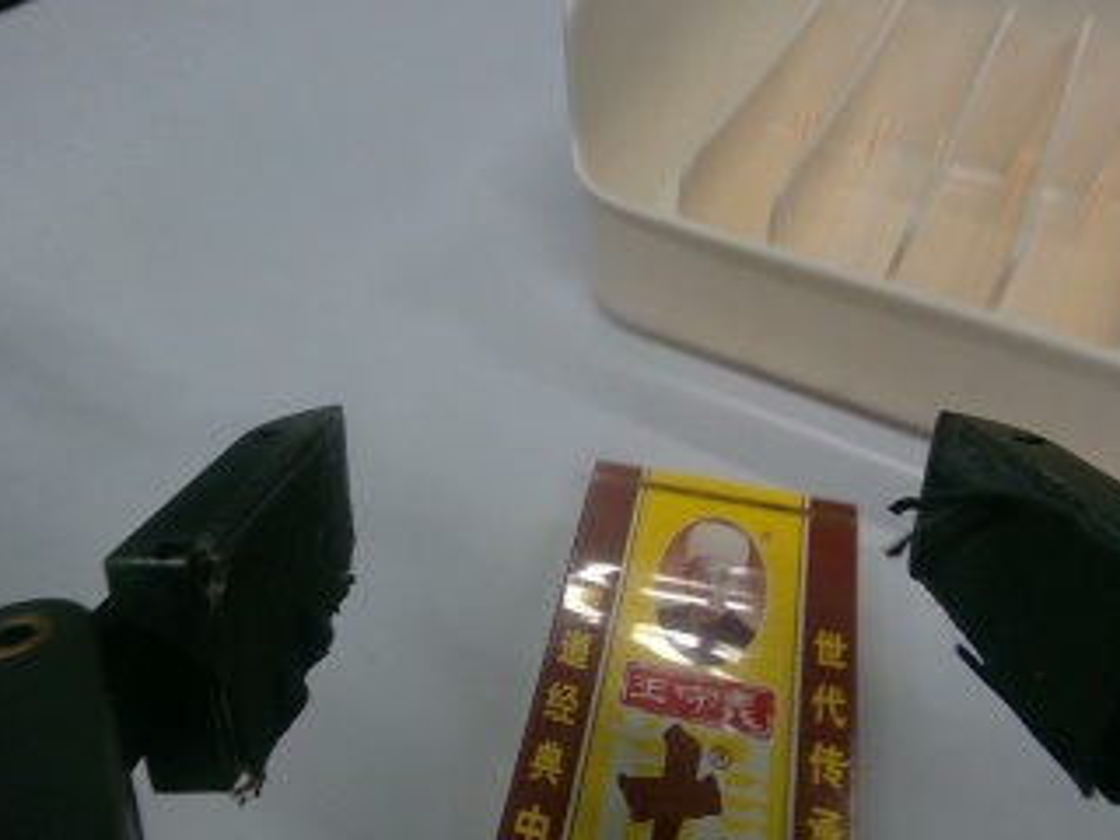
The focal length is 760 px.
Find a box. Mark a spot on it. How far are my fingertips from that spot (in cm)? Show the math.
Where the fingertips would meet: at (615, 463), depth ≈ 11.2 cm
Box: at (687, 743), depth ≈ 13.5 cm
Forward = object depth - fingertip depth = 13.5 - 11.2 = 2.3 cm
Right of the fingertips ≈ 1.5 cm
Down from the fingertips ≈ 5.1 cm
Total distance = √(forward² + right² + down²) = √(2.3² + 1.5² + 5.1²) = 5.8 cm
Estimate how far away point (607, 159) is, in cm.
21.5
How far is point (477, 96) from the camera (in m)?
0.333
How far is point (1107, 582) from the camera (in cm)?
6.8
